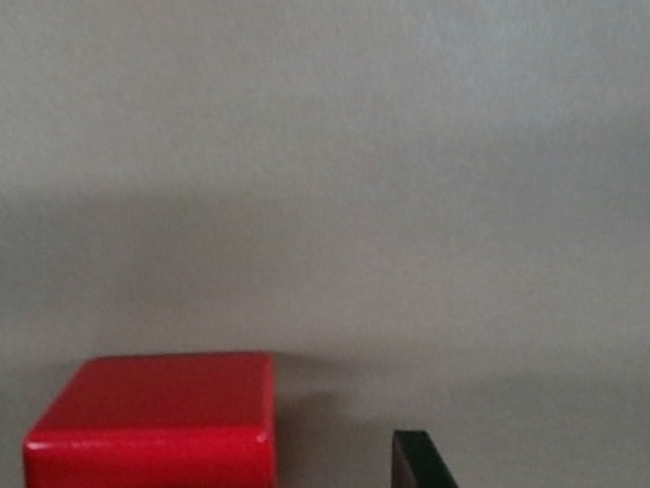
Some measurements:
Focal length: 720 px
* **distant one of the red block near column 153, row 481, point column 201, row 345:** Point column 201, row 345
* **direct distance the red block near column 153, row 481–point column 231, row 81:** 4 in
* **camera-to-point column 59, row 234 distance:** 7 in
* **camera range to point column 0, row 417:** 7 in
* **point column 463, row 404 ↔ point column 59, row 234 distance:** 4 in
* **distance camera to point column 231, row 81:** 7 in
